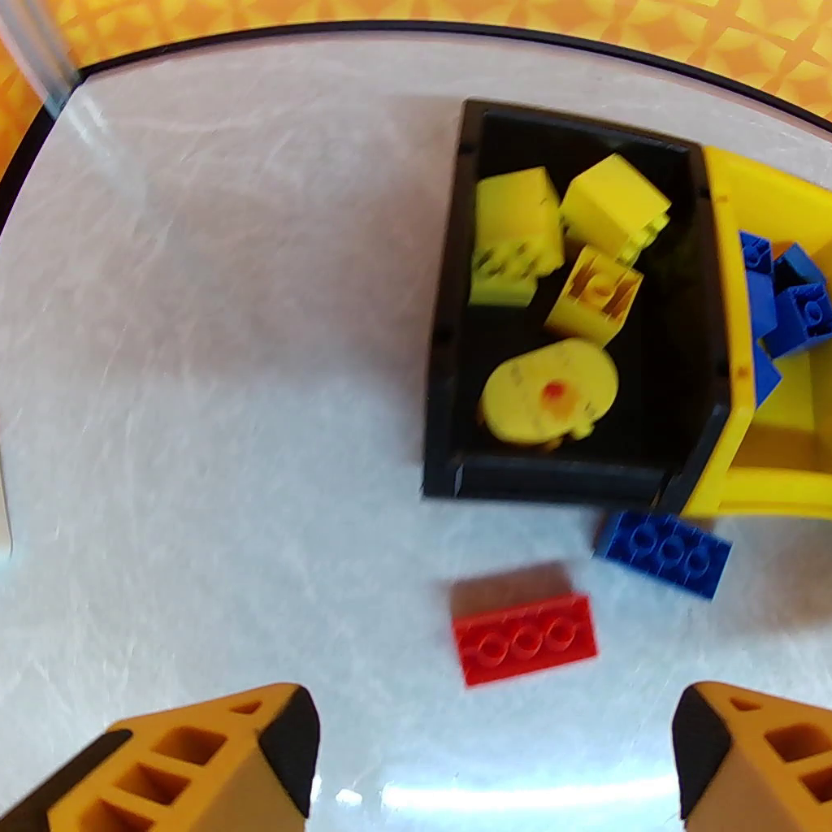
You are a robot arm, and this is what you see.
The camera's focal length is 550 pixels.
Could the gripper sweep through the whole left half of the photo and hit the black bin @ (x=613, y=466)?
Answer: no
If the black bin @ (x=613, y=466) were shoved to the left across the picture, would it head toward the edge or the middle?
Answer: the middle
Suppose the image is mirrored top-to-bottom; is the yellow lego @ (x=613, y=209) then positioned lower in it than the blue brick @ (x=664, y=547)?
Answer: yes
Which of the blue brick @ (x=664, y=547) or the yellow lego @ (x=613, y=209) sits with a smaller gap to the image's upper border?
Answer: the yellow lego
